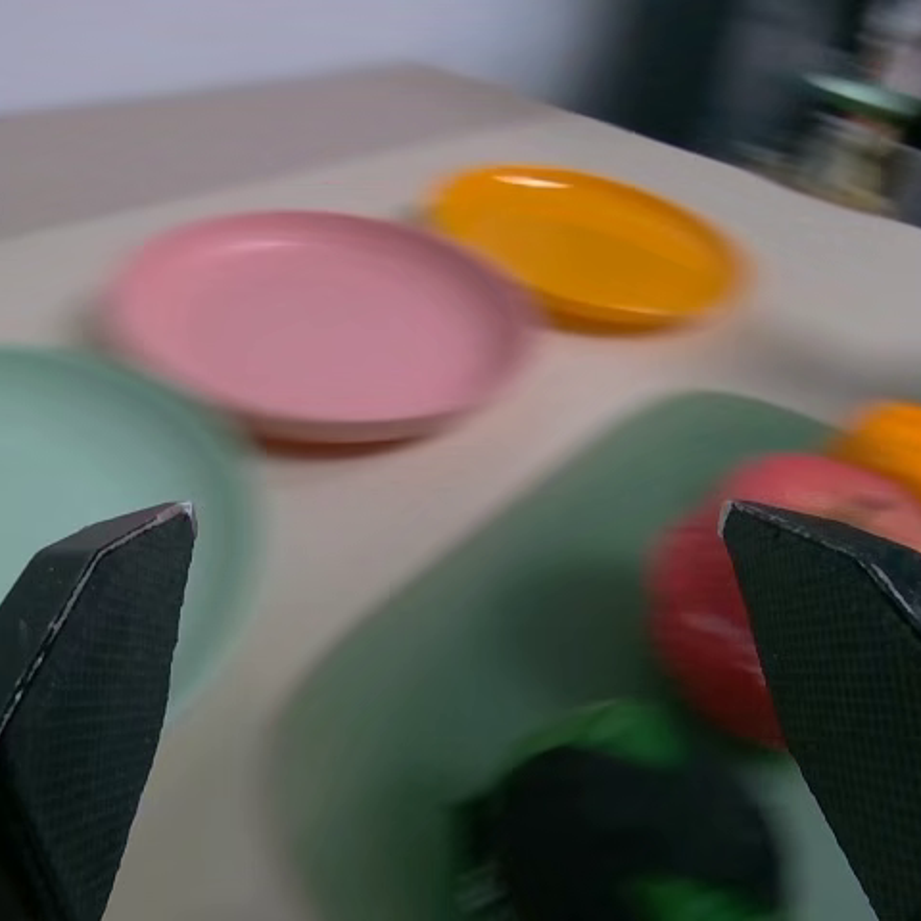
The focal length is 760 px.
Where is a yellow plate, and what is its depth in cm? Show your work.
Location: (661, 248)
Endpoints: (435, 199), (726, 296)
Size in the image = sqrt((726 - 435)^2 + (296 - 199)^2) = 307 px
Physical size: about 18.5 cm
Distance = focal length * physical size / size in the image = 760 * 18.5 / 307 = 45.8 cm
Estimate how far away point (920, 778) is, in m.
0.07
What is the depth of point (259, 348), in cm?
33.2
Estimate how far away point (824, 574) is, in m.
0.08
